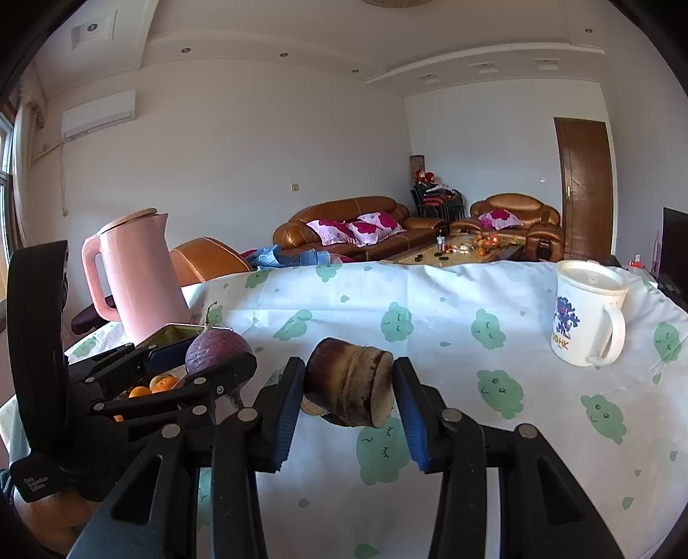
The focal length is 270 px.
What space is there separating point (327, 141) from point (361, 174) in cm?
70.7

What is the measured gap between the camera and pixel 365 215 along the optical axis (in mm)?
3052

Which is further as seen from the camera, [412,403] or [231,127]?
[231,127]

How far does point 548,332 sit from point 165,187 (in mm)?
2741

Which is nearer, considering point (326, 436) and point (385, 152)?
point (326, 436)

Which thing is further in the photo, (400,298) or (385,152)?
(385,152)

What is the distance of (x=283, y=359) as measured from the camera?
308mm

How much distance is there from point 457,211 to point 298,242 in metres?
2.636

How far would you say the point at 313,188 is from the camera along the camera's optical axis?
9.780ft

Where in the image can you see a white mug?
[587, 312]

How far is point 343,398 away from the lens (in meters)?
0.104

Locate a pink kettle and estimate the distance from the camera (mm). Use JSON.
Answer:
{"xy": [138, 275], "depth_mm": 323}

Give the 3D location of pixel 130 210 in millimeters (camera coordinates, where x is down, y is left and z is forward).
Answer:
(-772, 1951, 1680)

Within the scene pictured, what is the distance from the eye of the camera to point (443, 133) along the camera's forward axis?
357.2cm

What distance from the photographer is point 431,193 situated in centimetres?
371.9

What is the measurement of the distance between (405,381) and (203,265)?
1393 mm

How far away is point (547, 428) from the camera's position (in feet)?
0.485

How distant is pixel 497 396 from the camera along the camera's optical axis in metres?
0.199

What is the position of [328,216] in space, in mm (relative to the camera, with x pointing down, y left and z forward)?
(-894, 213, 2847)

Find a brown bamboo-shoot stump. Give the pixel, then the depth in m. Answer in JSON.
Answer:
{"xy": [349, 387], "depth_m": 0.104}
